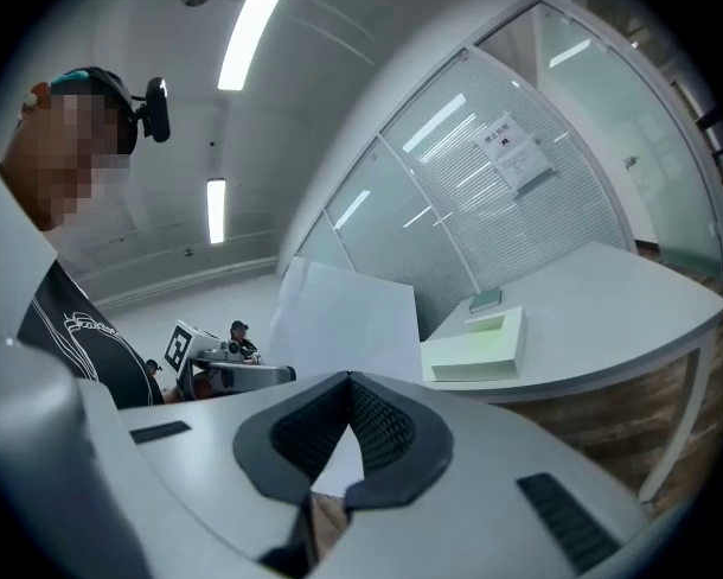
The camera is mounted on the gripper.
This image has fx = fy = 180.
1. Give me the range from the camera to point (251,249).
3.73 m
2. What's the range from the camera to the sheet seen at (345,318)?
0.23 m
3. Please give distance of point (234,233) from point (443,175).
4.17 m
